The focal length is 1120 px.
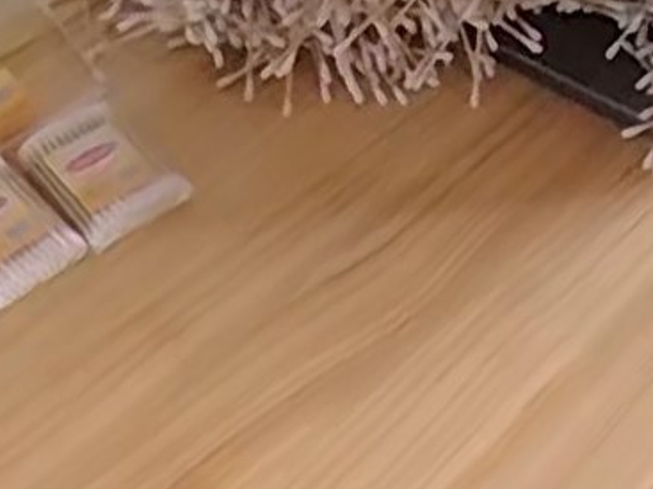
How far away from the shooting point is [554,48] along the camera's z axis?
620 mm

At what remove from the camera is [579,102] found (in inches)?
24.15

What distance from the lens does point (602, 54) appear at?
61.2 cm

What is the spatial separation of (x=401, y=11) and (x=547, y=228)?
0.140 metres

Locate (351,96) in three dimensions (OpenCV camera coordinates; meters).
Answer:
(0.014, -0.080, 0.612)

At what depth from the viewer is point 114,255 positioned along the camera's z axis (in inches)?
20.95

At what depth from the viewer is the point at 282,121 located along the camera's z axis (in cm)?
60.9

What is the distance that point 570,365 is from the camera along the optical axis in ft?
1.525

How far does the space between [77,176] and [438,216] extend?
0.587ft

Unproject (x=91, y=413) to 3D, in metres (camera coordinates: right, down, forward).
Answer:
(-0.102, 0.073, 0.488)

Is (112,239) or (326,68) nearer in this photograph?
(112,239)

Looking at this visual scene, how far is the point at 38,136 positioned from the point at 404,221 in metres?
0.187

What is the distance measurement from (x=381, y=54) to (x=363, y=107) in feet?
0.107

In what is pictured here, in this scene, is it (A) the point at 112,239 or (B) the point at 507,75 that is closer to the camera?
(A) the point at 112,239

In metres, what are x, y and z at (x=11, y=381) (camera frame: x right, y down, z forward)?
(-0.139, 0.061, 0.502)

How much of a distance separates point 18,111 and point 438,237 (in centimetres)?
21.9

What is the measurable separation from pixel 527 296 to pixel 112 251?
0.658ft

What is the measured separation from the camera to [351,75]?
617 millimetres

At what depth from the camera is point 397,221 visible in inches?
21.66

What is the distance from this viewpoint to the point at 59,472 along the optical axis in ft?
1.566

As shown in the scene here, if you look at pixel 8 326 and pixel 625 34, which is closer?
pixel 8 326
